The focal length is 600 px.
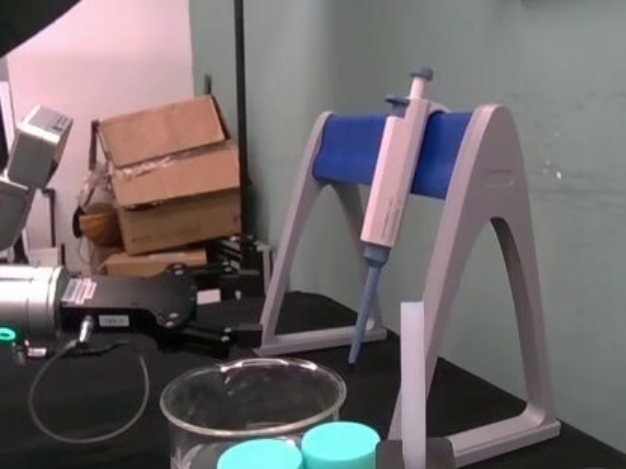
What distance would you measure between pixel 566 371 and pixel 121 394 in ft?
1.996

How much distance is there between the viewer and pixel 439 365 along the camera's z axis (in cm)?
64.0

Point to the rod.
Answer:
(412, 373)

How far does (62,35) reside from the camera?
244.9cm

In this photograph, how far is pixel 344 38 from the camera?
135.2 centimetres

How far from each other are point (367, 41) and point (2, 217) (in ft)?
3.239

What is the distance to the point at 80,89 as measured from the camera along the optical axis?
2.507 meters

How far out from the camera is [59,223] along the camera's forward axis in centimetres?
255.5

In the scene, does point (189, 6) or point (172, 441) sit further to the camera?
point (189, 6)

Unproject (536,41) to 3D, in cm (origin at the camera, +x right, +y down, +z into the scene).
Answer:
(32.4, -28.1, 83.7)

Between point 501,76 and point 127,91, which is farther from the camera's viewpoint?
point 127,91

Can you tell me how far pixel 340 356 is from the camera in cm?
67.5

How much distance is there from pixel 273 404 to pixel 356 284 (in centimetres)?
109.2

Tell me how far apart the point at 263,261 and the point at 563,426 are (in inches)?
51.72

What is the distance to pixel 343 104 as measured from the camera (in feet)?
4.549

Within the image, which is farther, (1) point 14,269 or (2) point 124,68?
(2) point 124,68

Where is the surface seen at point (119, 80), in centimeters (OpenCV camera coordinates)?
(-78.7, -63.3, 254.9)

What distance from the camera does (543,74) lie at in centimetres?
82.7
